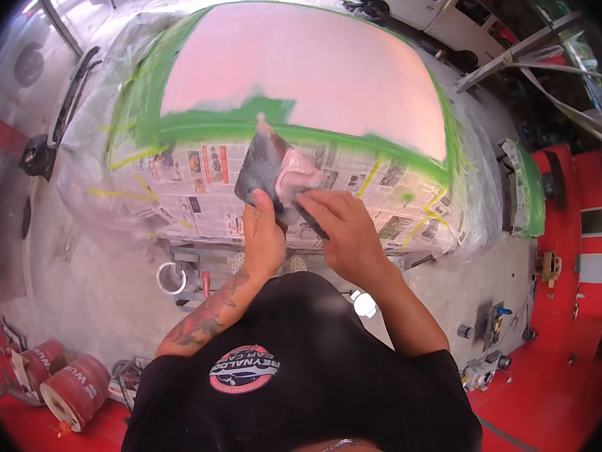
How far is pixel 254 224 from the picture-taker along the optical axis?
27.5cm

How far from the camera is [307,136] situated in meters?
0.777

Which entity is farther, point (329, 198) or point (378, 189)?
point (378, 189)

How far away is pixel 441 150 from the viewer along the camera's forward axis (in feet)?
3.211

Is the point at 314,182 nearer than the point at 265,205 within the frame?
No

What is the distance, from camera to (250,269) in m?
0.293

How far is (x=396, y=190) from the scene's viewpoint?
100.3cm

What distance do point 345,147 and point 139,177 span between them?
85.3 centimetres

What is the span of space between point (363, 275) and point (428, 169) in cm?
89.7

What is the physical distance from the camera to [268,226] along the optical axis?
0.270 m

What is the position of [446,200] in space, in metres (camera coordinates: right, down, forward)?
(0.774, -0.138, 1.056)

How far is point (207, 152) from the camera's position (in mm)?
751

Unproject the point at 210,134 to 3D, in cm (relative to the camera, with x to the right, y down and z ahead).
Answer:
(-31.3, -31.9, 72.4)

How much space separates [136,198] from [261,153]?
96.9 centimetres

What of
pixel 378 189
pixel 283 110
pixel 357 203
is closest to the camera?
pixel 357 203

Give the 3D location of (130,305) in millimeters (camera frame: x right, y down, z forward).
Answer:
(-1799, 829, 1847)

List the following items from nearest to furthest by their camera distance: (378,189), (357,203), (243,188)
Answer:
(243,188) < (357,203) < (378,189)

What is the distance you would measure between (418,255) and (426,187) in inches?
30.98

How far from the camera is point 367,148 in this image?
0.824 meters

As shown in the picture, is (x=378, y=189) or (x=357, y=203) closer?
(x=357, y=203)

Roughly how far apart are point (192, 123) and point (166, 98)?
20.4cm

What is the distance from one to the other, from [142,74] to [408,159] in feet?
4.422

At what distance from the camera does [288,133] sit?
766 millimetres
